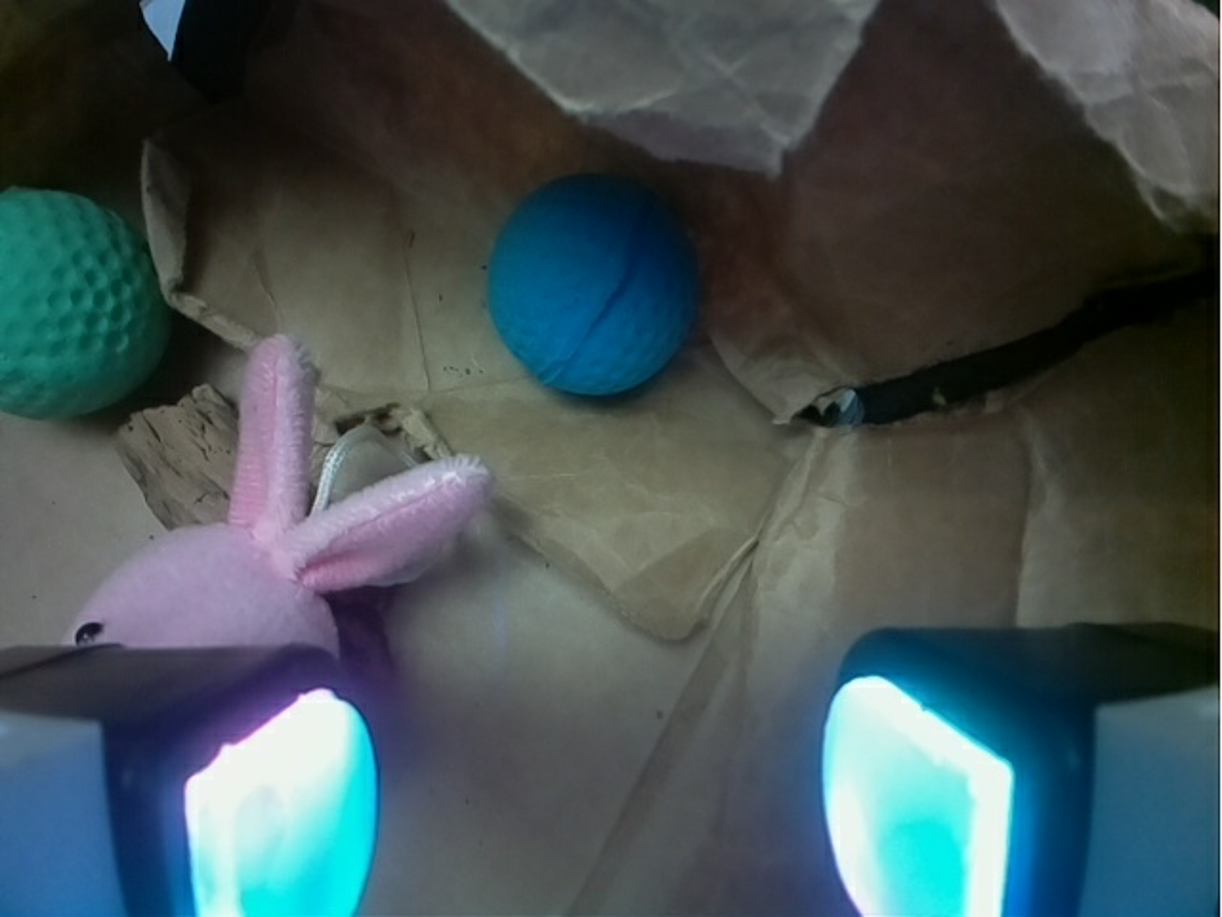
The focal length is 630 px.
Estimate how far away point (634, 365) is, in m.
0.115
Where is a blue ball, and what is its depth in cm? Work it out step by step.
Pixel: (590, 285)
Endpoints: (592, 176), (592, 396)
Span in pixels = 396 - 176 = 220 px
Real span ≈ 3.9 cm
Distance from the camera = focal length × real span / span in pixels = 630 × 3.9 / 220 = 11.2 cm
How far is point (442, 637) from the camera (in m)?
0.120
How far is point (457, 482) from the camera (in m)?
0.087
